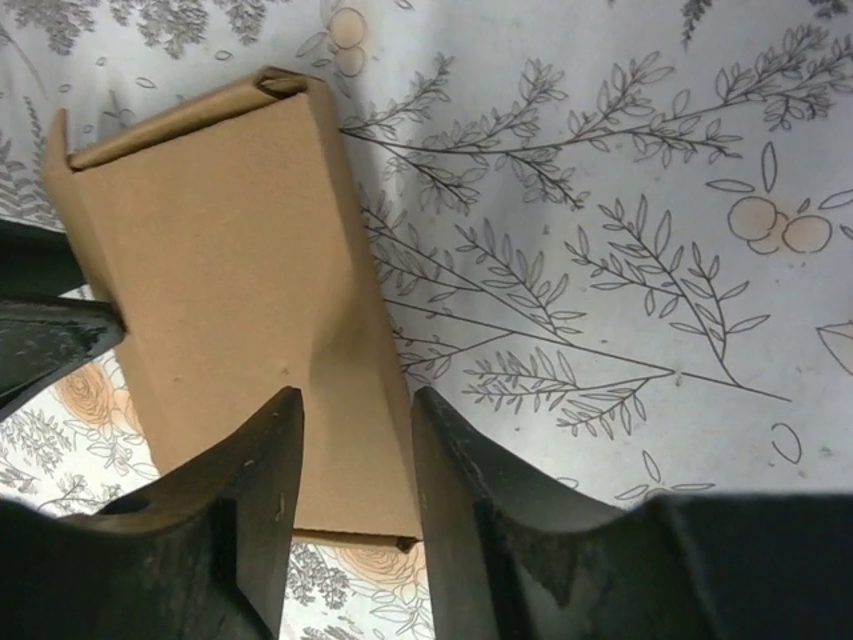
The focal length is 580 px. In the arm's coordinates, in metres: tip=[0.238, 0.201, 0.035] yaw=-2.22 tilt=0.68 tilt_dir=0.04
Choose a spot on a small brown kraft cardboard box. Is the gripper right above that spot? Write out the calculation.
Small brown kraft cardboard box: at (207, 203)
Going straight down, the gripper lands at: (372, 383)
Gap right in the image: about -0.046 m
Gap up in the image: about 0.047 m
Image right, in the arm's axes = (cos(yaw), sin(yaw)) = (cos(-2.22), sin(-2.22)) = (-0.605, -0.797)
Image up, in the arm's axes = (-sin(yaw), cos(yaw)) = (0.797, -0.605)
Move = gap right * image right + gap up * image up = -0.046 * (-0.605, -0.797) + 0.047 * (0.797, -0.605) = (0.065, 0.008) m
Goal = tip + move = (0.238, 0.201) + (0.065, 0.008) = (0.303, 0.209) m
Length of the move = sqrt(0.065^2 + 0.008^2) = 0.065 m
Lined up (within 0.02 m)? 0.065 >= 0.02, so no
